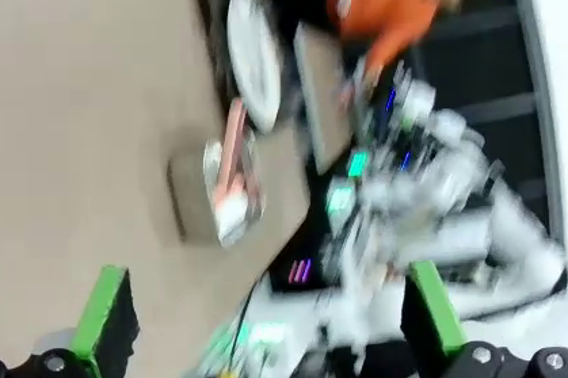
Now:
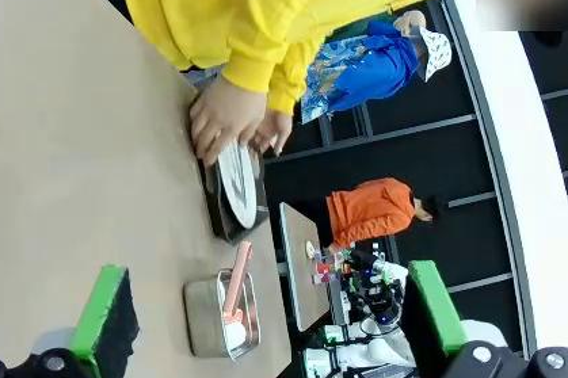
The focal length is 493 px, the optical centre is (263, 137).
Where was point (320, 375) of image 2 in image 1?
[342, 216]
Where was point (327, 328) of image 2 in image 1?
[351, 159]
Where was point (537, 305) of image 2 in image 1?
[563, 138]
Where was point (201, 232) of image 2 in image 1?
[189, 93]
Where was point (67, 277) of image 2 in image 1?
[7, 199]
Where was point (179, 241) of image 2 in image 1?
[161, 111]
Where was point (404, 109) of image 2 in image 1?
out of view
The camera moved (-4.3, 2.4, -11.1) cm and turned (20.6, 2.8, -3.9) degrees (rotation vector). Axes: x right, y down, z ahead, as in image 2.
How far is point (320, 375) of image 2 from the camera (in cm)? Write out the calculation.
Same point in image 1: (342, 216)
Lens distortion: too large to triangulate
Estimated depth ≈ 200.7 cm
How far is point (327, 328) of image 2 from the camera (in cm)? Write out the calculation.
Same point in image 1: (351, 159)
Lens distortion: too large to triangulate
Estimated depth ≈ 265.6 cm
